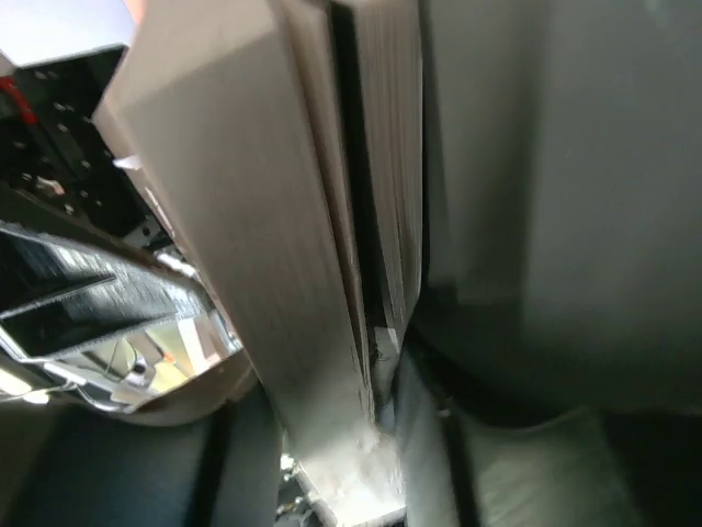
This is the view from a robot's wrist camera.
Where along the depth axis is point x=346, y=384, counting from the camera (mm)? Looking through the camera, point x=346, y=384 is about 109 millimetres away.
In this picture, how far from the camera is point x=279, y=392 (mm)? The depth of point x=279, y=392 is 103 millimetres.
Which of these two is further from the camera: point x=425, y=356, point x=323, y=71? Between point x=425, y=356 and point x=323, y=71, the greater distance from the camera belongs to point x=425, y=356.
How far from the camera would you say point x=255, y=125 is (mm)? Along the camera's viewing axis, point x=255, y=125 is 67 millimetres out.
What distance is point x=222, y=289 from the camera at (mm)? Looking through the camera, point x=222, y=289 is about 82 millimetres away.
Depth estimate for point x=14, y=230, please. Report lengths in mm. Point x=14, y=230 lies at roughly 153 millimetres from the camera.
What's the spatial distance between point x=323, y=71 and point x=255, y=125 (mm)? As the crow flies, point x=323, y=71 to point x=255, y=125 is 13 millimetres.
